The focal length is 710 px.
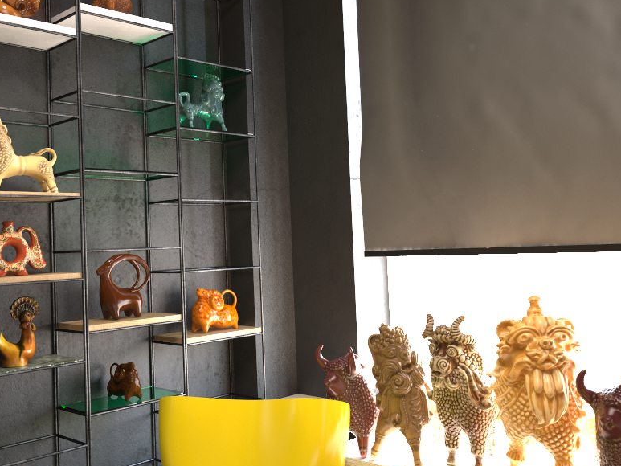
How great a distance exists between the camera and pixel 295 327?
155 inches

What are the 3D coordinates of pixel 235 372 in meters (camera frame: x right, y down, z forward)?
(-0.40, 0.75, 3.82)

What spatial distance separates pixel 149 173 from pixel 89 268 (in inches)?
20.5

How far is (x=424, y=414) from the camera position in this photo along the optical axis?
270cm

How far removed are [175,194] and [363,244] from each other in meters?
1.00

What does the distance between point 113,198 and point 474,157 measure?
1668mm

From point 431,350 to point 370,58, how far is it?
5.35ft

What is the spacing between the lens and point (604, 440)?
2.13 meters

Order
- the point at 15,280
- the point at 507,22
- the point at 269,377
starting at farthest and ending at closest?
the point at 269,377 → the point at 507,22 → the point at 15,280

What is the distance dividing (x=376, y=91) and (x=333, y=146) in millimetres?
375

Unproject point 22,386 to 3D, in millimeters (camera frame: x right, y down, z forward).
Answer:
(-1208, 642, 2978)

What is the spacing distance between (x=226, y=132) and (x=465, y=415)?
1.78m

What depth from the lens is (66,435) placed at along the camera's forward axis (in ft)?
10.2

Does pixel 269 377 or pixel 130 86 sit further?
pixel 269 377

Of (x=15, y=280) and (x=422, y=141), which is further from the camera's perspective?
(x=422, y=141)

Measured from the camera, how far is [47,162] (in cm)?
287

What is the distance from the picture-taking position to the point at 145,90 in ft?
11.4

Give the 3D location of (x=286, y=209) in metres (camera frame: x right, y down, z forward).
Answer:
(-0.13, -0.13, 3.92)

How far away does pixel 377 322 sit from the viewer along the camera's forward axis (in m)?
3.76

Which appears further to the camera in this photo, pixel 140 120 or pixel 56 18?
pixel 140 120

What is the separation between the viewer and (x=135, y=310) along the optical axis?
317 centimetres

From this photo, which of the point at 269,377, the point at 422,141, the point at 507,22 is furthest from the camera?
the point at 269,377

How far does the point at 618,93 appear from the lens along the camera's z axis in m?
2.74
